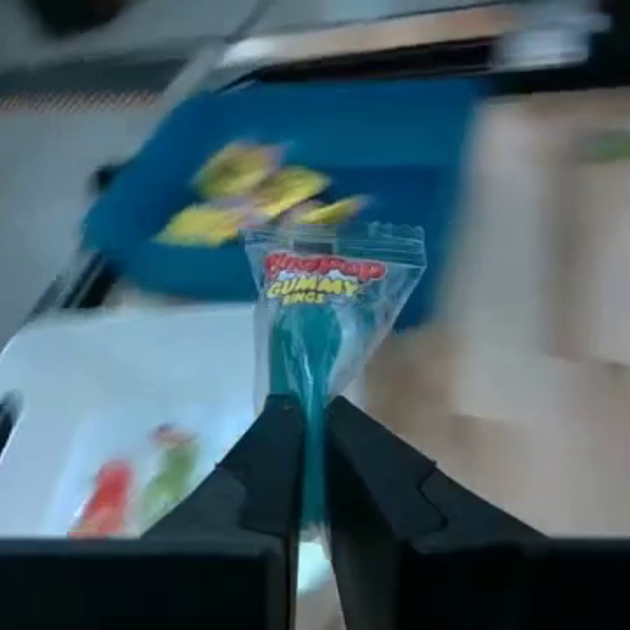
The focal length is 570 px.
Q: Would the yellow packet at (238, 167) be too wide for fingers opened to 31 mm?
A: Yes
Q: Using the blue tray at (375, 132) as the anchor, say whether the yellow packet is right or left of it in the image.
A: Left
